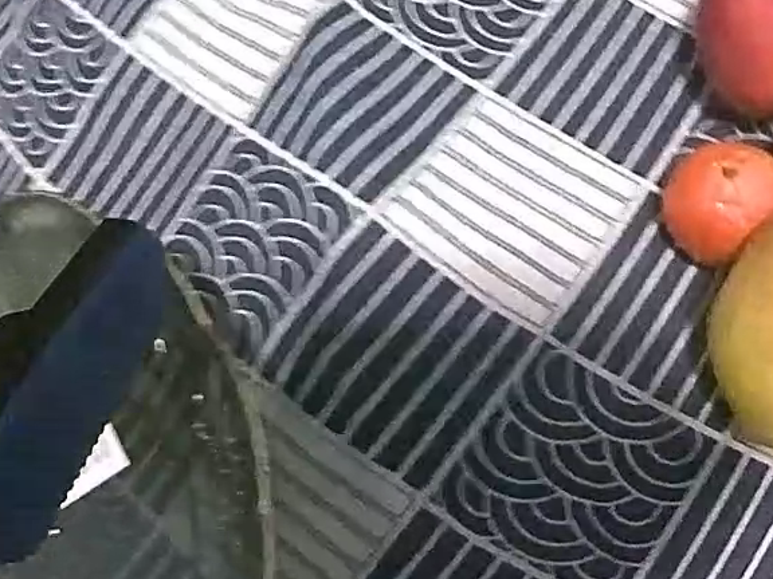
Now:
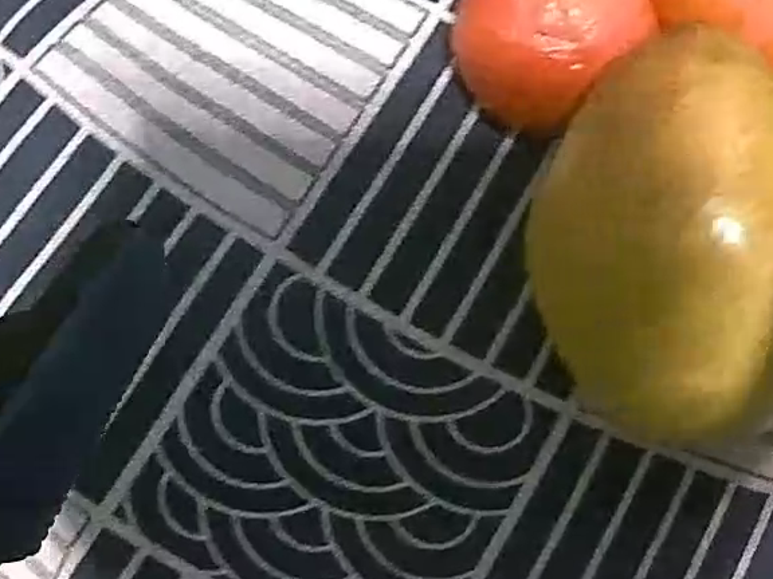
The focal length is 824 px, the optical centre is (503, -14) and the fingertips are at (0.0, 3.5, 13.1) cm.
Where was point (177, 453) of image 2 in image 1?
[473, 460]
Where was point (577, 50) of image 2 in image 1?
[743, 213]
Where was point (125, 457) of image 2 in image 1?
[438, 462]
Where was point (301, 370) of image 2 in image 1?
[557, 409]
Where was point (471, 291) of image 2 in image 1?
[667, 363]
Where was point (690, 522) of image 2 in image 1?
out of view
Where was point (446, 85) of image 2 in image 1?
[654, 232]
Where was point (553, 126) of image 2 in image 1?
[724, 260]
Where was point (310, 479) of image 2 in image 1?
[558, 478]
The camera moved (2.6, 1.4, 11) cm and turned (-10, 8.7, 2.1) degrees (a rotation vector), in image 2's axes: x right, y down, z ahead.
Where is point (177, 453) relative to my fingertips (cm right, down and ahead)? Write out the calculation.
In image 1: (473, 460)
Lens distortion: too large to triangulate
Depth: about 14.0 cm
Right of the camera: about -6.7 cm
Down from the camera: about 9.6 cm
Offset = (right, down, depth) - fingertips = (-6.7, 9.6, 14.0) - (0.0, 3.5, 13.1) = (-6.7, 6.1, 0.9) cm
Between the fingers? no
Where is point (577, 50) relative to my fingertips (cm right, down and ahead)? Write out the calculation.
In image 1: (743, 213)
Lens distortion: too large to triangulate
Depth: about 16.6 cm
Right of the camera = (x - centre x) * depth / focal length = (577 - 503) * 16.6 / 824 = 1.5 cm
Down from the camera = (y - centre y) * depth / focal length = (50 - (-14)) * 16.6 / 824 = 1.3 cm
Offset = (right, down, depth) - fingertips = (1.5, 1.3, 16.6) - (0.0, 3.5, 13.1) = (1.5, -2.2, 3.5) cm
Between the fingers? no
